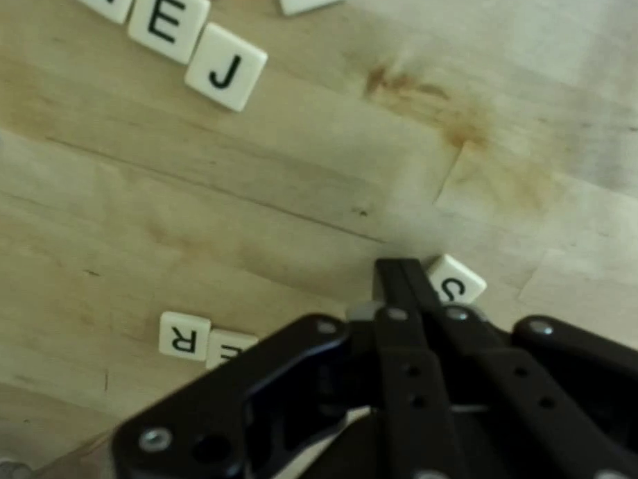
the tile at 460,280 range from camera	17.7 cm
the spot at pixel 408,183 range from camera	16.2 cm
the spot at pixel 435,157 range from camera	15.7 cm
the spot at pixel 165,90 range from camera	15.2 cm
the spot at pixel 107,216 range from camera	17.4 cm
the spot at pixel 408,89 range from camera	14.8 cm
